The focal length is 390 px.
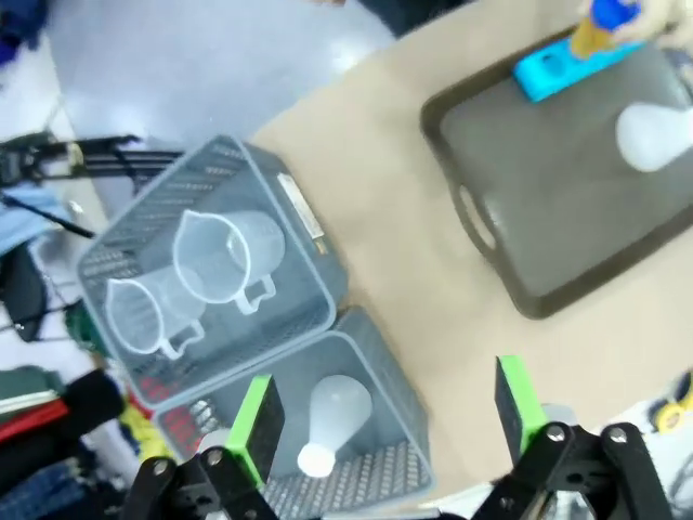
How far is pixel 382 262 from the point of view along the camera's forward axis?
48.2 centimetres

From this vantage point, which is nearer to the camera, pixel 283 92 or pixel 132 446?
pixel 283 92

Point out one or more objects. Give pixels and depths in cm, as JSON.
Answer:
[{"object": "dark tray", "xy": [541, 206], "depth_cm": 42.6}, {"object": "translucent white conical flask", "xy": [653, 137], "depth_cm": 31.7}, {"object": "blue rack", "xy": [553, 70], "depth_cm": 34.5}]

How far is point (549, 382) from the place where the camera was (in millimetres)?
467

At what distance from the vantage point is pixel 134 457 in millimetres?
1824

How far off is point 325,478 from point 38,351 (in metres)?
2.073

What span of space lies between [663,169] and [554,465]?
19.45 inches

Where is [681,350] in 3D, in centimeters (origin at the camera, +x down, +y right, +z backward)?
(12.3, 48.6, -41.7)

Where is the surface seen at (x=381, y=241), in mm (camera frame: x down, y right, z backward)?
(-31, 39, -477)

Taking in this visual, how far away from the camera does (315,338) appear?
37.5cm

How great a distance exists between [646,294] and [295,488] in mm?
568

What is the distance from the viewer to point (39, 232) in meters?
1.361

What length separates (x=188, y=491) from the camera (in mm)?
87

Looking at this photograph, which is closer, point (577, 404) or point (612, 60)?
point (612, 60)

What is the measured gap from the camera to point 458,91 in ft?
1.327

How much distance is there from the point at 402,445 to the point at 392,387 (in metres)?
0.152

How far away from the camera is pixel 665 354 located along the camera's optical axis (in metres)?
0.424

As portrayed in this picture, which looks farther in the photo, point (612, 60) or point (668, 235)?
point (668, 235)
